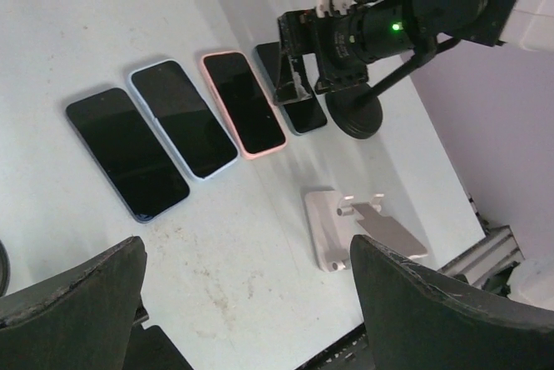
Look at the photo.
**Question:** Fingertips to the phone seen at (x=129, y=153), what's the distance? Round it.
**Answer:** 27 cm.

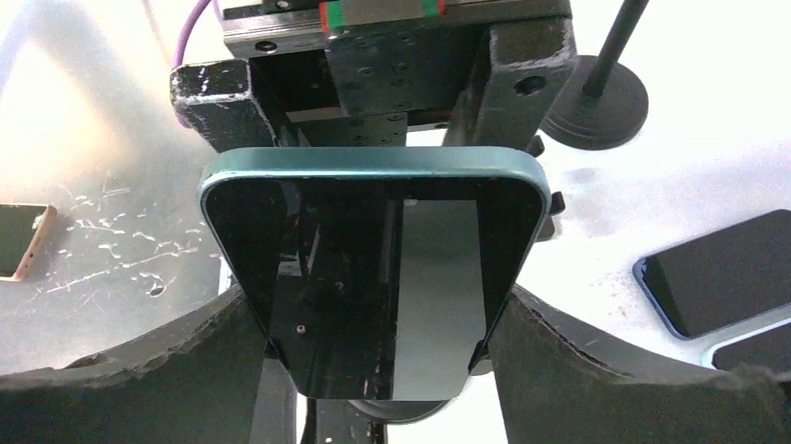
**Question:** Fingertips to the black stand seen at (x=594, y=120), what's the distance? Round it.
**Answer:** 35 cm.

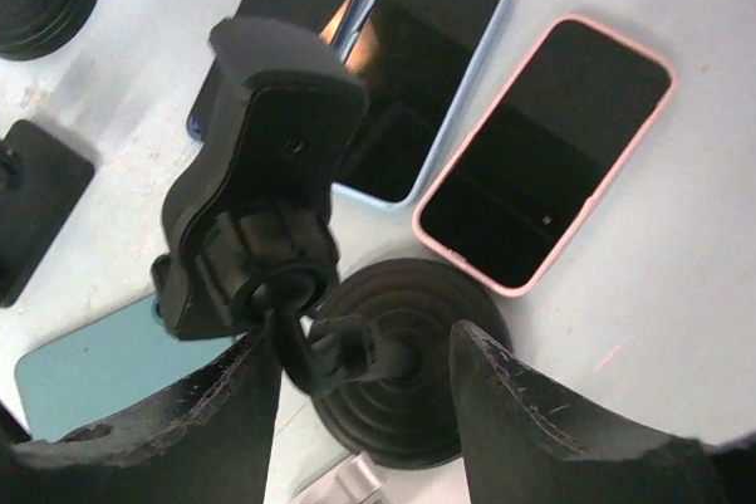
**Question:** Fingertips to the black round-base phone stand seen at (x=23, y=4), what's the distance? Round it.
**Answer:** 37 cm.

